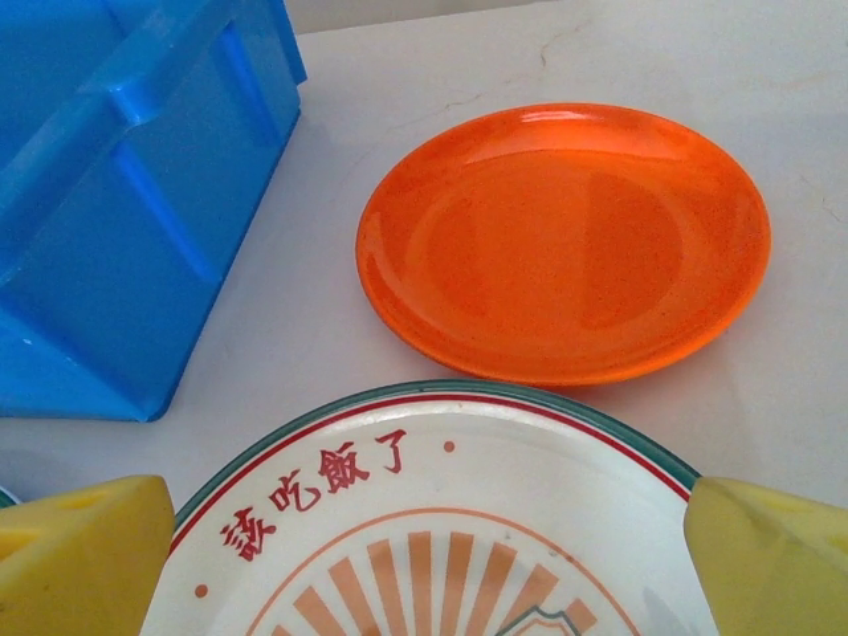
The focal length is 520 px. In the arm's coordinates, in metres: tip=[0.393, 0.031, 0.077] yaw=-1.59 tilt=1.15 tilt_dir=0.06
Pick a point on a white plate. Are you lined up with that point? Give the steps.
White plate: at (437, 531)
Spot straight below the gripper: (465, 580)
Error right in the image ≈ -0.007 m
Error up in the image ≈ 0.013 m
Image right, in the arm's axes = (cos(yaw), sin(yaw)) = (cos(-1.59), sin(-1.59)) = (-0.019, -1.000)
Image up, in the arm's axes = (-sin(yaw), cos(yaw)) = (1.000, -0.019)
Move = error right × image right + error up × image up = -0.007 × (-0.019, -1.000) + 0.013 × (1.000, -0.019) = (0.013, 0.007) m
Goal = tip + move = (0.393, 0.031) + (0.013, 0.007) = (0.406, 0.038) m
Length of the move = √(0.013² + 0.007²) = 0.015 m
Lined up (within 0.02 m)? 0.015 < 0.02, so yes
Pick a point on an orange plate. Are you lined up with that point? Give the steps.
Orange plate: at (563, 239)
Spot straight below the gripper: (465, 580)
Error right in the image ≈ 0.045 m
Error up in the image ≈ 0.124 m
Image right, in the arm's axes = (cos(yaw), sin(yaw)) = (cos(-1.59), sin(-1.59)) = (-0.019, -1.000)
Image up, in the arm's axes = (-sin(yaw), cos(yaw)) = (1.000, -0.019)
Move = error right × image right + error up × image up = 0.045 × (-0.019, -1.000) + 0.124 × (1.000, -0.019) = (0.123, -0.047) m
Goal = tip + move = (0.393, 0.031) + (0.123, -0.047) = (0.516, -0.016) m
Length of the move = √(0.123² + (-0.047)²) = 0.132 m
Lined up (within 0.02 m)? 0.132 ≥ 0.02, so no
